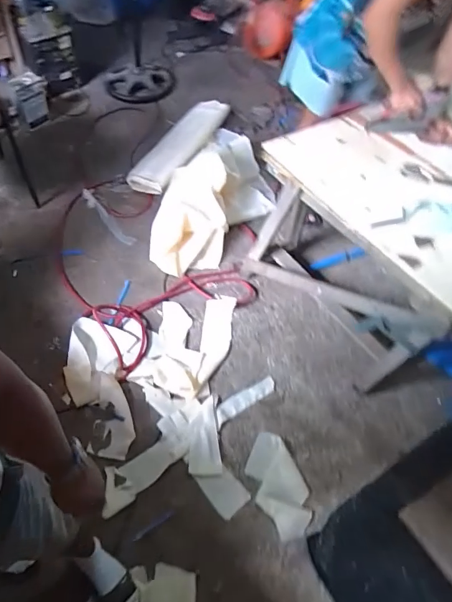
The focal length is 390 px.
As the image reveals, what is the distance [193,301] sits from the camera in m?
1.571

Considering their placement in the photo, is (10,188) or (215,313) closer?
(215,313)

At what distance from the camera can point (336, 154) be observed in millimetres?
1355

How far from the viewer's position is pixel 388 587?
110.0cm

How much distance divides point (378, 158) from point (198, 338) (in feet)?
2.729

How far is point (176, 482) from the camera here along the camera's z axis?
1.183 meters

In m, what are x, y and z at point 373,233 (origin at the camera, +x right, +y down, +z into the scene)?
(0.395, -0.188, 1.216)

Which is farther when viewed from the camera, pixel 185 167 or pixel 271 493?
pixel 185 167

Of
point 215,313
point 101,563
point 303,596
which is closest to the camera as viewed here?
point 101,563

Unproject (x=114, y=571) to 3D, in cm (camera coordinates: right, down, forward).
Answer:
(-30.7, 72.6, 96.4)

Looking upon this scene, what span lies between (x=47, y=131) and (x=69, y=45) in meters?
0.488

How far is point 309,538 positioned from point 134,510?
1.701 feet

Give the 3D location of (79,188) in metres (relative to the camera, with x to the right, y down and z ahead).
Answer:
(-0.726, -0.532, 1.784)

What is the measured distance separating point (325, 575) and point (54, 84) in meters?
2.670

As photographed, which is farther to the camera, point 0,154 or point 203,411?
point 0,154

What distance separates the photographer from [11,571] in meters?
0.937

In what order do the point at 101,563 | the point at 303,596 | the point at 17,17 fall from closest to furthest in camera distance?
1. the point at 101,563
2. the point at 303,596
3. the point at 17,17

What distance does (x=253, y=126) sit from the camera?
2300 mm

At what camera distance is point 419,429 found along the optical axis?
1.476 m

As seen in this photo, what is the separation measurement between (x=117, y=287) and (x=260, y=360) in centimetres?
65.9

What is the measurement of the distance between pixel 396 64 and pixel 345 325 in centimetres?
91.8

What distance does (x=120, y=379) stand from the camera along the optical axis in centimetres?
132.1

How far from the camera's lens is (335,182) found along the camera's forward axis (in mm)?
1303
